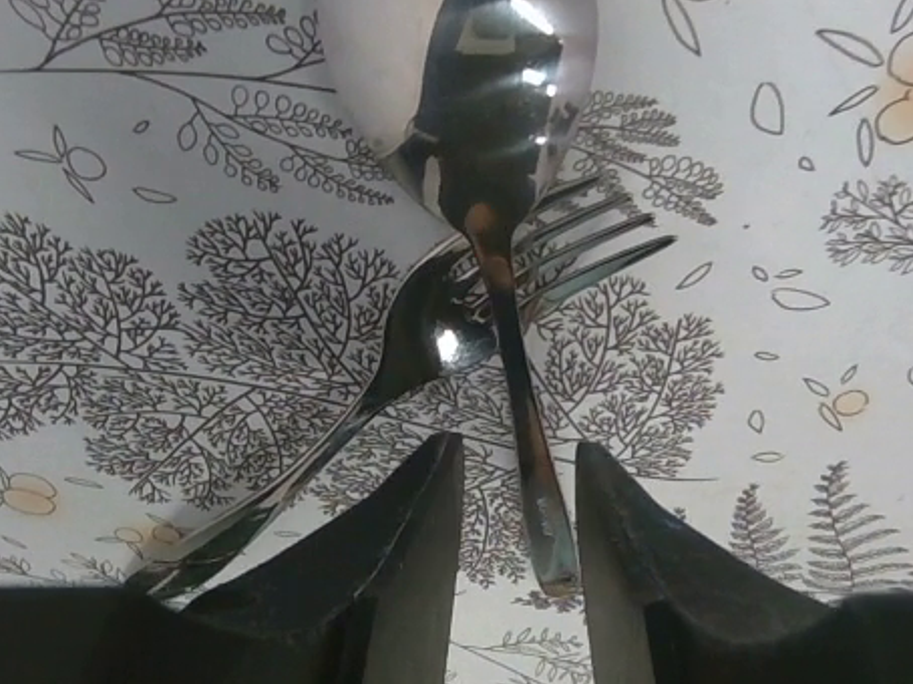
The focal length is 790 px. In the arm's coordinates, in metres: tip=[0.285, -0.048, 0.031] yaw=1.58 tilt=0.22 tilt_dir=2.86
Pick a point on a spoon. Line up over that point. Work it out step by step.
Spoon: at (455, 7)
Spot straight below the gripper: (514, 436)
Error right in the image ≈ -0.008 m
Error up in the image ≈ 0.079 m
Image right, in the arm's axes = (cos(yaw), sin(yaw)) = (cos(1.58), sin(1.58)) = (-0.009, 1.000)
Image up, in the arm's axes = (-sin(yaw), cos(yaw)) = (-1.000, -0.009)
Move = error right × image right + error up × image up = -0.008 × (-0.009, 1.000) + 0.079 × (-1.000, -0.009) = (-0.079, -0.009) m
New position = tip + move = (0.285, -0.048) + (-0.079, -0.009) = (0.206, -0.057) m
Distance to move = √((-0.079)² + (-0.009)²) = 0.080 m
Lined up before moving (within 0.02 m)? 0.080 ≥ 0.02, so no
